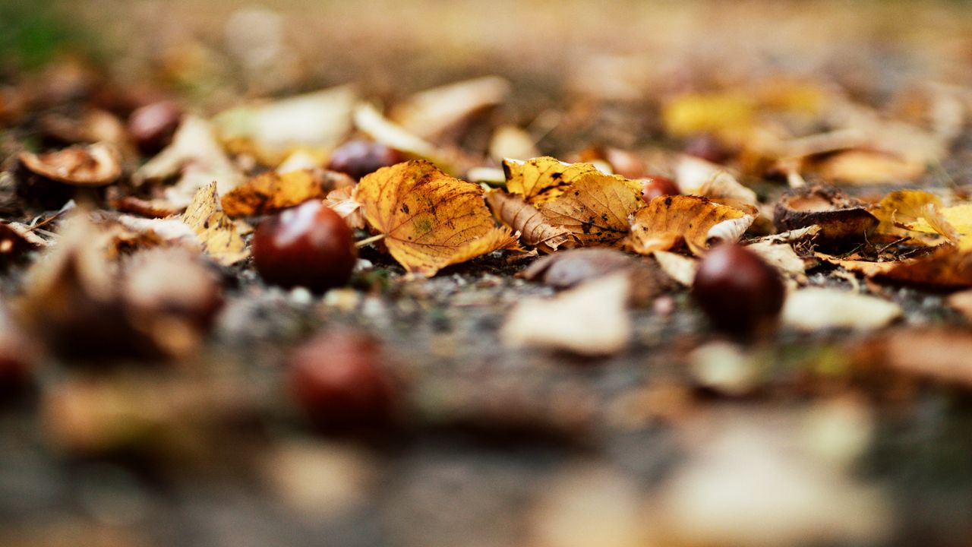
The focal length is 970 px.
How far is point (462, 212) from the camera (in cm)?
34.8
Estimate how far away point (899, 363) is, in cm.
26.7
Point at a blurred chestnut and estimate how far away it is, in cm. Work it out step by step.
Position in the image: (342, 383)
Edges: (298, 348), (389, 422)
Span in the image = sqrt((389 - 298)**2 + (422 - 348)**2) = 117 px
Actual span ~ 3.0 cm
Distance = focal length * actual span / span in the image = 970 * 3.0 / 117 = 24.9 cm
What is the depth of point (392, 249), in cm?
34.3
